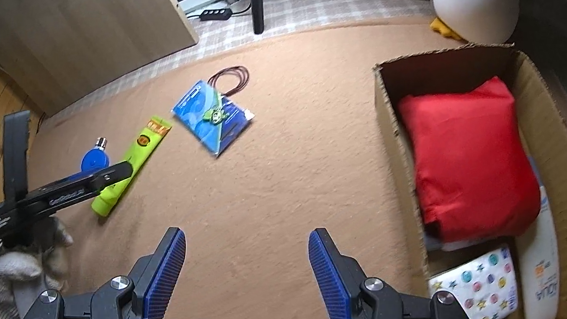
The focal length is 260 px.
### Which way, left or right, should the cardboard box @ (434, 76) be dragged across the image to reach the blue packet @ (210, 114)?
Left

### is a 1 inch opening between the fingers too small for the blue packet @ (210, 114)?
Yes

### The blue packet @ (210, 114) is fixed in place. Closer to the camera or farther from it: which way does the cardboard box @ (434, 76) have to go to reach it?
Farther

